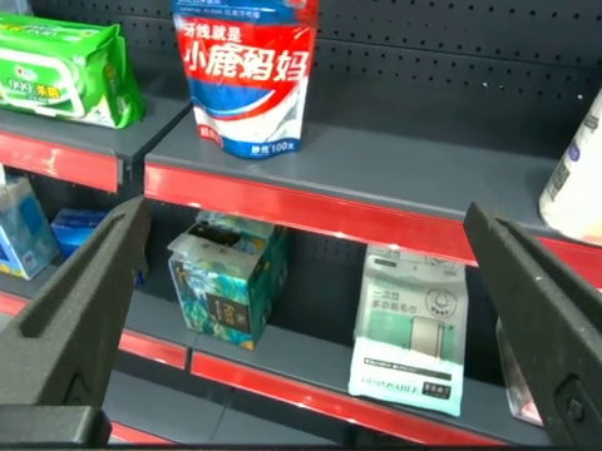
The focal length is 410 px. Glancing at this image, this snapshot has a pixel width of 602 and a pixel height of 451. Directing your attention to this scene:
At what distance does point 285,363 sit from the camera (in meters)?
0.668

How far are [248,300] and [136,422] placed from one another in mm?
485

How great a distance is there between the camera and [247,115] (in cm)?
41.9

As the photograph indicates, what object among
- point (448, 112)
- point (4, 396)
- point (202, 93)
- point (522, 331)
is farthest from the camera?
point (448, 112)

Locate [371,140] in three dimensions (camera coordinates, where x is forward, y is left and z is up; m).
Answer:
(0.485, -0.079, 0.097)

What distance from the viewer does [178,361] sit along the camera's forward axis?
67.0 centimetres

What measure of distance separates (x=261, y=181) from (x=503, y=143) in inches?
11.48

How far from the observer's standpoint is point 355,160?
1.472 ft

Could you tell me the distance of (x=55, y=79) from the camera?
0.424 m

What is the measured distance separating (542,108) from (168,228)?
0.666m

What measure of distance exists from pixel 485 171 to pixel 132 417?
82.6 centimetres

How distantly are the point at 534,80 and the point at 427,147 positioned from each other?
0.662 feet

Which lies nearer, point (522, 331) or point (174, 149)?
point (522, 331)

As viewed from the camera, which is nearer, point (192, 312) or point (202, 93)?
point (202, 93)

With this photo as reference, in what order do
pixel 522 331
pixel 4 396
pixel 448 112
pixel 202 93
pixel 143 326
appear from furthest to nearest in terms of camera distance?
pixel 143 326 > pixel 448 112 > pixel 202 93 > pixel 522 331 > pixel 4 396

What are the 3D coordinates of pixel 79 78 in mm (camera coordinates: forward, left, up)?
(419, 231, 153)

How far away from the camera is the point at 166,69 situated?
599 millimetres

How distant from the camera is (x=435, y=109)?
551mm

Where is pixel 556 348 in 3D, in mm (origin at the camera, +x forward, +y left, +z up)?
(90, -53, -26)

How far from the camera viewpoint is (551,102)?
0.566m

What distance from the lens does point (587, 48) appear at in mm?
526

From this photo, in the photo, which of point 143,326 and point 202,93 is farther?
point 143,326

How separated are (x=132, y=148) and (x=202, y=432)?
2.151 ft
